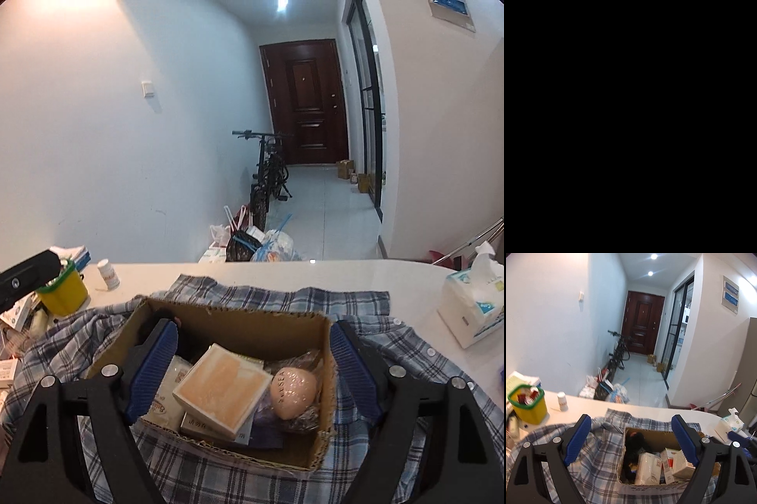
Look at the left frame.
How far does the surface at (185, 85) lie from the point of view of this shot?
1.25 meters

Please tell me the depth of the orange-topped white box at (223, 385) as seen from the camera.
0.14 meters

Give me the difference in range between the plaid shirt at (387, 310) and the open cardboard box at (237, 321), the first being farther.
0.07 meters

What's the as-the-crow-flies distance from the open cardboard box at (237, 321) to the plaid shirt at (387, 310)?
0.22 meters

